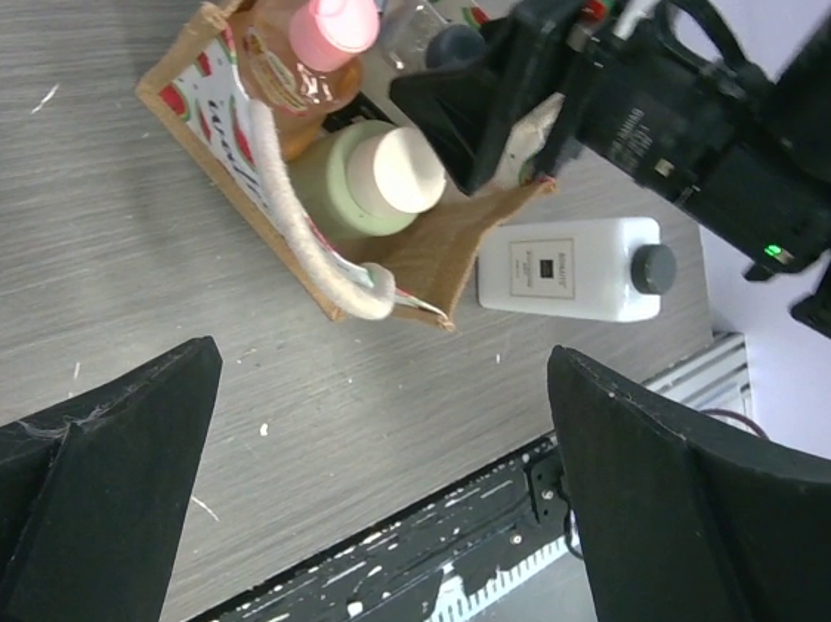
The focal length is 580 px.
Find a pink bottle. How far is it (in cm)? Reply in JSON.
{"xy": [299, 39], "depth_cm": 25.1}
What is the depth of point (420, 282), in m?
0.363
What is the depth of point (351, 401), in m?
0.480
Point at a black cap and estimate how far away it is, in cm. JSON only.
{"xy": [654, 262], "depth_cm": 39.3}
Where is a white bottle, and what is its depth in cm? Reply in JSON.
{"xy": [595, 269], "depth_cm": 42.0}
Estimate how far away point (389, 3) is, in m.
0.347
